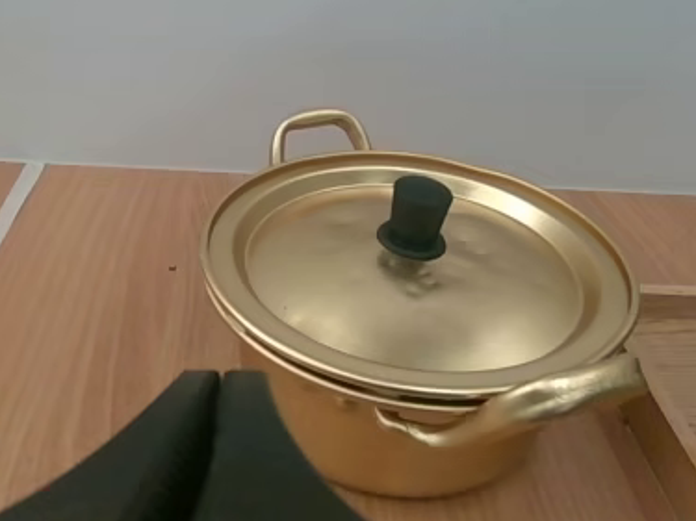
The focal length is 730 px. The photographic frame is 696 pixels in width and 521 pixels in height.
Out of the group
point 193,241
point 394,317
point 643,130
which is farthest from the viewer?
point 643,130

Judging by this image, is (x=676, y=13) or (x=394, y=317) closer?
(x=394, y=317)

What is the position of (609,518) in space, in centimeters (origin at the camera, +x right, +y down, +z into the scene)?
(9.9, 9.7, 28.4)

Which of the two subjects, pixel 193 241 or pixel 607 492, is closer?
pixel 607 492

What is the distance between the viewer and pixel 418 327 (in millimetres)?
252

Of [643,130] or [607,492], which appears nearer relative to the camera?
[607,492]

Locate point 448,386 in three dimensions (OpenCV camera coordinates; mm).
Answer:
(31, 39, 230)

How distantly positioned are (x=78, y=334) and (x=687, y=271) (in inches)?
13.63

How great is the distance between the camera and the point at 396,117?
1.560 ft

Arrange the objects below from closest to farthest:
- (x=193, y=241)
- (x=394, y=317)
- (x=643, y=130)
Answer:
(x=394, y=317) → (x=193, y=241) → (x=643, y=130)

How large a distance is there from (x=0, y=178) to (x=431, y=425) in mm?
344

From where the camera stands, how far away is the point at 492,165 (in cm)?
50.2

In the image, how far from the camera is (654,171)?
516 millimetres

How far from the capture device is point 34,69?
0.435 m

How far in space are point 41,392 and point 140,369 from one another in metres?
0.042

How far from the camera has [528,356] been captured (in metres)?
0.247

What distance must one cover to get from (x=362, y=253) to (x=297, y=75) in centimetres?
20.8

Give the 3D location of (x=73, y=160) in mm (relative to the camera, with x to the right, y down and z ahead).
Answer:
(-186, -68, 475)

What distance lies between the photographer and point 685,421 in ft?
1.052

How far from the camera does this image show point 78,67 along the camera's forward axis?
43.7cm

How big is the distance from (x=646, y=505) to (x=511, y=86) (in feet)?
0.898

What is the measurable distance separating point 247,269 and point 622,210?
31.7cm

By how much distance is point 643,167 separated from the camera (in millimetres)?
513
